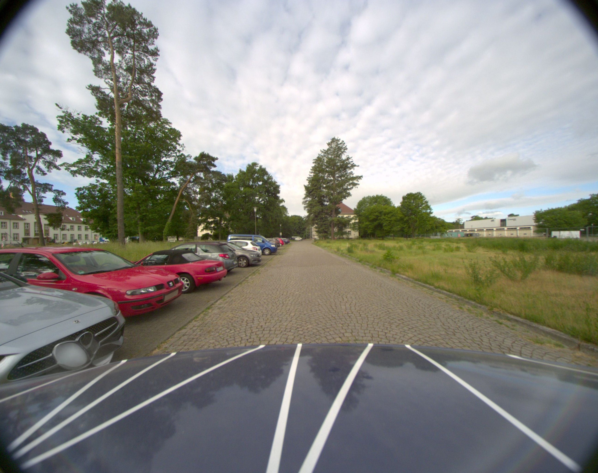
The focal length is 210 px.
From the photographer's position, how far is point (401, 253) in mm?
16577

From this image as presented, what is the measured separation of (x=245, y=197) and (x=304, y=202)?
2200 centimetres

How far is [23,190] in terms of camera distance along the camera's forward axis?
36.3m

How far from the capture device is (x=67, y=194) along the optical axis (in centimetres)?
3961

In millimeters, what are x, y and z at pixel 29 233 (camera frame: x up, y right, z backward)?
(1763, -96326, -74747)

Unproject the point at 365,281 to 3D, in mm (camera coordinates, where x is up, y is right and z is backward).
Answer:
(-1605, 2484, -7941)

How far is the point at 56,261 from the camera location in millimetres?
4024

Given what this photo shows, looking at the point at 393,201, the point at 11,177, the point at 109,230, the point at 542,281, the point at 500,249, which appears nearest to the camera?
the point at 542,281

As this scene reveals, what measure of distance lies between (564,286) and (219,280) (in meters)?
10.3

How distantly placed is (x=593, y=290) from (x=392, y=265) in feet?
18.8

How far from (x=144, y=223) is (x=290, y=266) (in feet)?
134

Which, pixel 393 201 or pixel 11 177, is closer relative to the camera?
pixel 11 177

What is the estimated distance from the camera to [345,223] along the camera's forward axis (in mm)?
58888

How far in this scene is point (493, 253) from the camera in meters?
16.3

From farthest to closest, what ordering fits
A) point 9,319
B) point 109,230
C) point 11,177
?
point 109,230, point 11,177, point 9,319

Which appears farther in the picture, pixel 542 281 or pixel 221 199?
pixel 221 199

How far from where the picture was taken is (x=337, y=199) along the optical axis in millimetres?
57160

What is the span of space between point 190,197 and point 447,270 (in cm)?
4654

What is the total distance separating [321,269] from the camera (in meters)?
10.9

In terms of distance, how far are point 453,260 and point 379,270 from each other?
6.69 meters

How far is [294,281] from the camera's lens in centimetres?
819

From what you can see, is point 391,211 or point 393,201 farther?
point 393,201

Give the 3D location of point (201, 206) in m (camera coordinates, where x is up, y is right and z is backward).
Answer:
(6.89, -20.76, -44.34)
